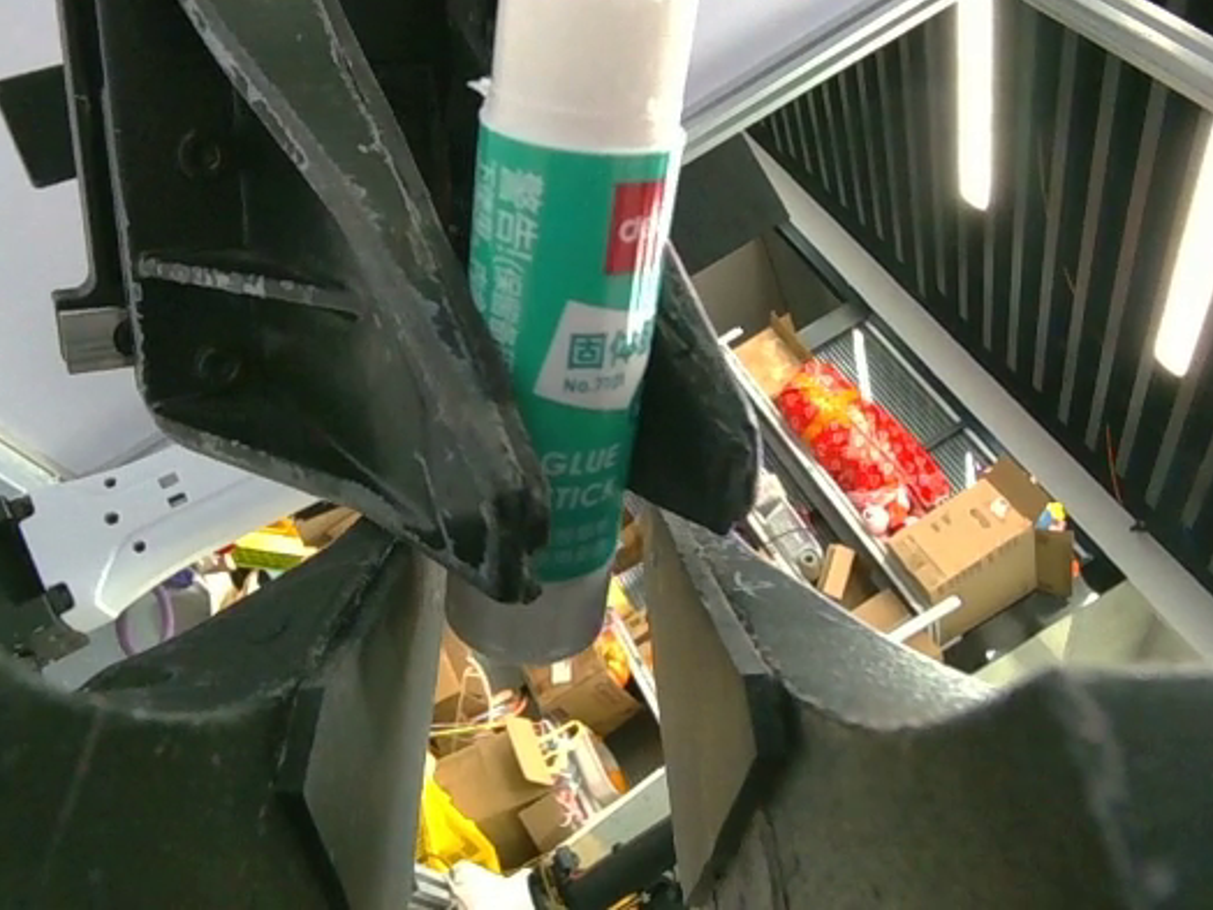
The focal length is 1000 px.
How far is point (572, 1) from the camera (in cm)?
8.4
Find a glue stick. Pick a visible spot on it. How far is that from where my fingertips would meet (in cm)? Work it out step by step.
Where the fingertips would meet: at (541, 490), depth ≈ 14.9 cm
Glue stick: at (582, 140), depth ≈ 8.8 cm
Forward = object depth - fingertip depth = 8.8 - 14.9 = -6.1 cm
Right of the fingertips ≈ 0.5 cm
Down from the fingertips ≈ -3.9 cm
Distance = √(forward² + right² + down²) = √((-6.1)² + 0.5² + (-3.9)²) = 7.3 cm
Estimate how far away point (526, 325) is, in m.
0.096
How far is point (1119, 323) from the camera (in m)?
3.373
